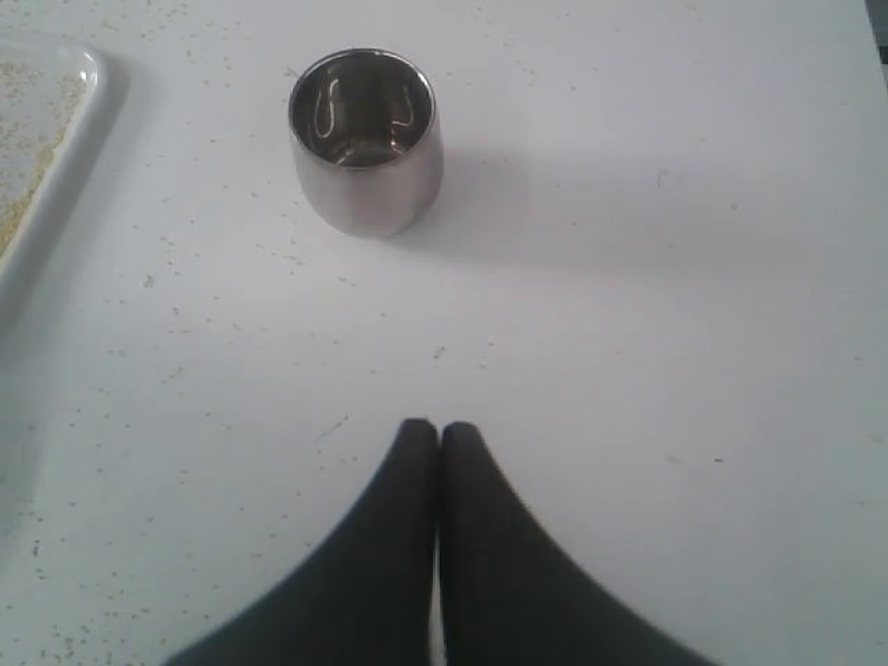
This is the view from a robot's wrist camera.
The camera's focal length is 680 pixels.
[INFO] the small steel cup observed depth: 14 inches.
